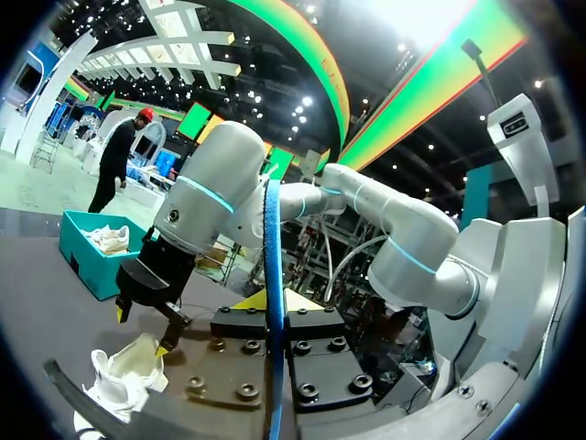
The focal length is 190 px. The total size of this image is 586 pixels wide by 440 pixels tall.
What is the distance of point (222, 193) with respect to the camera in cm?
23.6

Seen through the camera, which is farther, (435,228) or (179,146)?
(179,146)

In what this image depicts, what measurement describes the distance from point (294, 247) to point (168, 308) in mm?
2171

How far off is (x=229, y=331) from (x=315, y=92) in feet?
15.48

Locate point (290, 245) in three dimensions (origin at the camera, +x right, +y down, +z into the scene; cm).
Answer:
(6.9, 32.6, 235.8)

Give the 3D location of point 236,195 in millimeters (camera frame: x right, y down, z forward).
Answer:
(-65, -31, 257)

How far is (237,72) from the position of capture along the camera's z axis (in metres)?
4.20

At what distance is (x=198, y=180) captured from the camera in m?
0.22

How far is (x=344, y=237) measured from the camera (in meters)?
2.21

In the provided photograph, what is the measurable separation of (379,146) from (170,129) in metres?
7.46

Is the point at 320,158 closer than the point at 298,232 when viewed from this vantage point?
No

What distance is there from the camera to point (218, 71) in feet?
13.57

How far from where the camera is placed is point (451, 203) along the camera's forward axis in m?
5.42

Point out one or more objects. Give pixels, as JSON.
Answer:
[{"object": "insole", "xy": [273, 275]}]

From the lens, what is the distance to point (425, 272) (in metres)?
0.25

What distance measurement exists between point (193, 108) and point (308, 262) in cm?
719.1

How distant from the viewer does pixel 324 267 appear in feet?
7.34

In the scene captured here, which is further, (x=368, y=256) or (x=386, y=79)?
(x=386, y=79)
